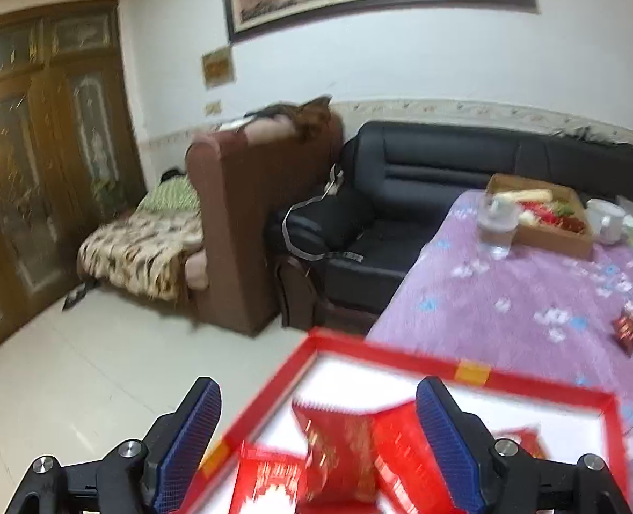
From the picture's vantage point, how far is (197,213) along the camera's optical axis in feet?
6.73

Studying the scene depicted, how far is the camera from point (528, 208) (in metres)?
0.54

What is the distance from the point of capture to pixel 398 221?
1519 millimetres

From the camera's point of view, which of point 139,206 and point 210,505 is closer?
point 210,505

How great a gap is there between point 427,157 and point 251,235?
0.88 metres

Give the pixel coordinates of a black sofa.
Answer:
[442, 200]

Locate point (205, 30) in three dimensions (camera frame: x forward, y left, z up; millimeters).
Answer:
(1947, 810, 1713)

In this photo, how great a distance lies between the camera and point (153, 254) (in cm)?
157.1

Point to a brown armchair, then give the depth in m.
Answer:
(254, 211), 1.301 m

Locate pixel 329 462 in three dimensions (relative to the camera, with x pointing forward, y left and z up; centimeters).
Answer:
(14.8, -0.7, -10.6)

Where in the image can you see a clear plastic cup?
[495, 227]

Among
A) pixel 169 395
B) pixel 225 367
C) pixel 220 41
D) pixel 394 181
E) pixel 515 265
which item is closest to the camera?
pixel 515 265

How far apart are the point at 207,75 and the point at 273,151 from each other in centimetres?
140.5

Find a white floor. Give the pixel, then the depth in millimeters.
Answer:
(88, 362), 1401 millimeters

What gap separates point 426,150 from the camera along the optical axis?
57.37 inches

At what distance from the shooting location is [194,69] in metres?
2.16

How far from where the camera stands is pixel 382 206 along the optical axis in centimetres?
154.5

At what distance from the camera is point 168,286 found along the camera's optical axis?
1512mm

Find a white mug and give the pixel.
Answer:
(605, 219)

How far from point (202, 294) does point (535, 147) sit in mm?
1705

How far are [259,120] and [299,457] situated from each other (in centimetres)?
131.2

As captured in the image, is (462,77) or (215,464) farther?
(462,77)
